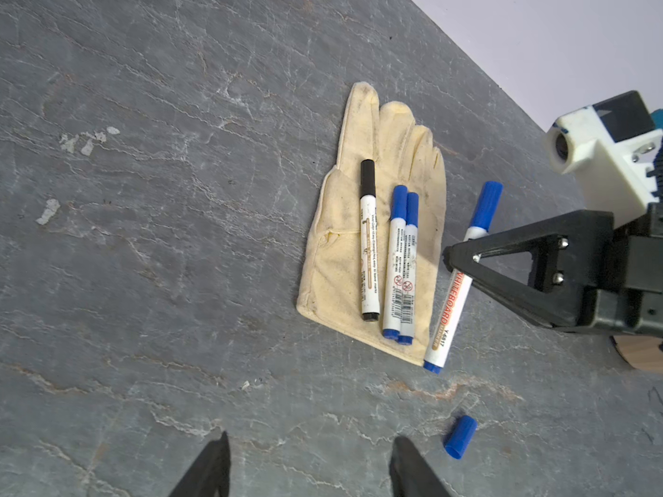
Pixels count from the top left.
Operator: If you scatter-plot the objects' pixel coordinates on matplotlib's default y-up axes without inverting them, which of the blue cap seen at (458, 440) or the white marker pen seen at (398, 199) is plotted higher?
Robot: The blue cap
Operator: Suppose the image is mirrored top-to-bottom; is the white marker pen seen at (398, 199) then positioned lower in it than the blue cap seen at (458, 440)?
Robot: Yes
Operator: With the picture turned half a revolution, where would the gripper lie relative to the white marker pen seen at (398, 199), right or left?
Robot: Right
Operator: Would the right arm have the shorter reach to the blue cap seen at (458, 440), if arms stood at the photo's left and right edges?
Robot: Yes
